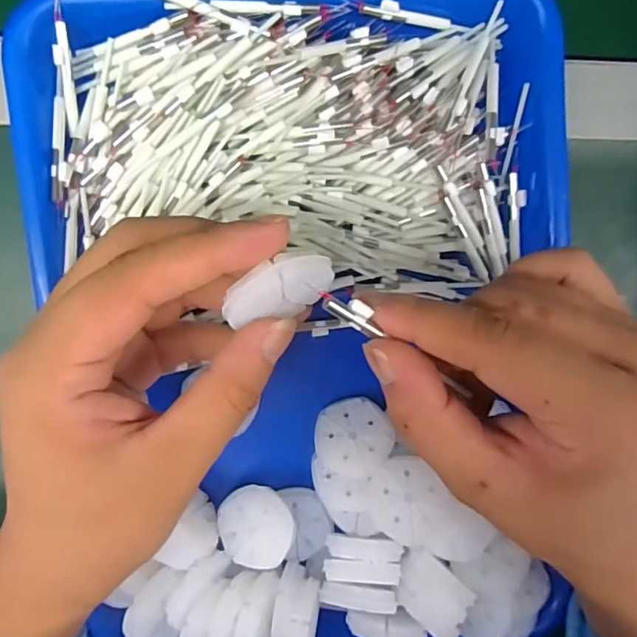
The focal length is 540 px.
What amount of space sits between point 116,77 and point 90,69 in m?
0.015

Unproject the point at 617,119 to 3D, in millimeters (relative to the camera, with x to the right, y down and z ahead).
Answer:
(158, -106, 288)

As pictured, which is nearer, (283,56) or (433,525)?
(283,56)

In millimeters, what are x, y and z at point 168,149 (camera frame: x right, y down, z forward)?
(-67, -75, 236)

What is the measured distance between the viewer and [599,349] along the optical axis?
0.174m

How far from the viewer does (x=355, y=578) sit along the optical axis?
0.272m

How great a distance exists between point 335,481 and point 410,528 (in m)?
0.041

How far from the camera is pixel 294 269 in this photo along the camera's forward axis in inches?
6.69

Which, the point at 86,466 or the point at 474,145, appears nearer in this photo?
the point at 86,466

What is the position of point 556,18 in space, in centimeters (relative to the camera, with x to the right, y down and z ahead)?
(10.9, -13.7, 24.6)

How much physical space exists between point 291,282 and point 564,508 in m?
0.117

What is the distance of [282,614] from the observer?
0.264 metres

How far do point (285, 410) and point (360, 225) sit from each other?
107 millimetres

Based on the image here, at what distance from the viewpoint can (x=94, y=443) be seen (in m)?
0.166

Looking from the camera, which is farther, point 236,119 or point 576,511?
point 236,119

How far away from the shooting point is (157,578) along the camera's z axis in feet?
0.837

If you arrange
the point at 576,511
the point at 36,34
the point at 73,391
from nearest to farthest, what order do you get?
the point at 73,391
the point at 576,511
the point at 36,34

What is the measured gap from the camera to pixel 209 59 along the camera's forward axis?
8.95 inches

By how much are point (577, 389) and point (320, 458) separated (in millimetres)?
144

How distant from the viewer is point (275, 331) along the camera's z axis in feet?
0.588

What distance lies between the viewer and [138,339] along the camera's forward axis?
20.8cm

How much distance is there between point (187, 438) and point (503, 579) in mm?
190

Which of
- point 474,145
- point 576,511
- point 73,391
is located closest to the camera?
point 73,391
